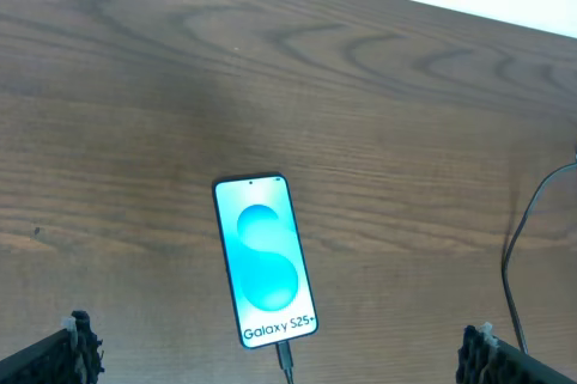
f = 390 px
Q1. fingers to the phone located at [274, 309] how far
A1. 267 mm

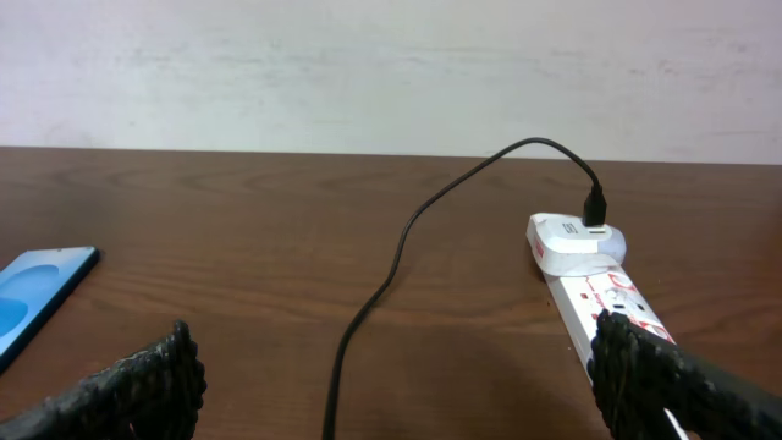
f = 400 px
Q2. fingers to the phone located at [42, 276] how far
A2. 409 mm

